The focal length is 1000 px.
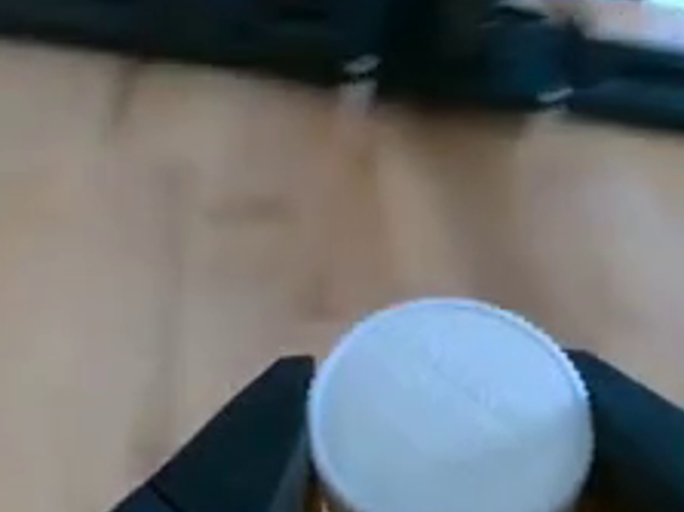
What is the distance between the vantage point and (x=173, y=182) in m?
0.440

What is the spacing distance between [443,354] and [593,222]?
0.405 metres

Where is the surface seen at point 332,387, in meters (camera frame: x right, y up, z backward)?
(-0.001, -0.012, -0.092)

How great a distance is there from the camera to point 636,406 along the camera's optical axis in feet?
0.297

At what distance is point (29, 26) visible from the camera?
494 millimetres

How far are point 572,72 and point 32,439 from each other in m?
0.364

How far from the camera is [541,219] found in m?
0.475

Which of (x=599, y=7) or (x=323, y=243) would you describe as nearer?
(x=323, y=243)

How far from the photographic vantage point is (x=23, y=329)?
35.6cm

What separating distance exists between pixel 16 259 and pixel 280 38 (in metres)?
0.196

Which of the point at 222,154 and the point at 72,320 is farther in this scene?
the point at 222,154

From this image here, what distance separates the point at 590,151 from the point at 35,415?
1.077 feet

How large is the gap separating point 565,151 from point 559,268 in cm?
10.1

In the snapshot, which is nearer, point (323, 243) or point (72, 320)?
point (72, 320)

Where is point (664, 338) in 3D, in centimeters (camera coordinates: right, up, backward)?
(13.8, -3.5, -42.6)

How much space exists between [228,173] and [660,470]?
38.6 cm

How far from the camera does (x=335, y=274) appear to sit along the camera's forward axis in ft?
1.362

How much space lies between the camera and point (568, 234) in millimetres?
471

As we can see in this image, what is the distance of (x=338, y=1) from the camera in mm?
544

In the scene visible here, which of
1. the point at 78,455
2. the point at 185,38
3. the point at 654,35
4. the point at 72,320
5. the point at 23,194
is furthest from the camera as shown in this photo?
the point at 654,35

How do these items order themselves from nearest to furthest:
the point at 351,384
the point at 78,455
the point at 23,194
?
the point at 351,384 < the point at 78,455 < the point at 23,194

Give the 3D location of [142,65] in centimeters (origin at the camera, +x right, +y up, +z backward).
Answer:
(-10.2, 9.8, -50.6)

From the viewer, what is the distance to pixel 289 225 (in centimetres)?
43.2
